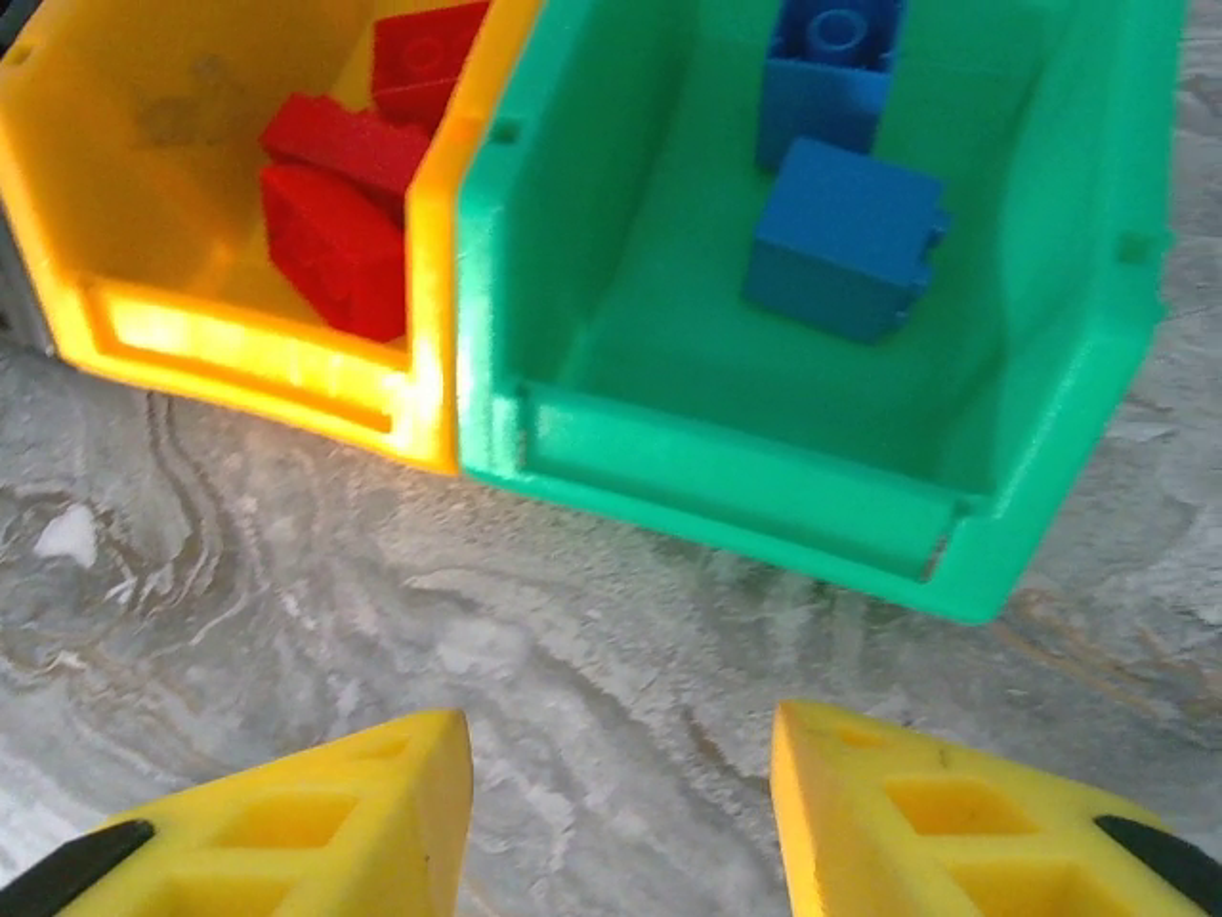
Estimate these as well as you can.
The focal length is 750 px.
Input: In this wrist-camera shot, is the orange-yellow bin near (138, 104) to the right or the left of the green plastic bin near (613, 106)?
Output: left
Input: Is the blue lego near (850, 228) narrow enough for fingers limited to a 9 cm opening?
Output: yes
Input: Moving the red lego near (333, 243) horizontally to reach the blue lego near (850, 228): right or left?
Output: right
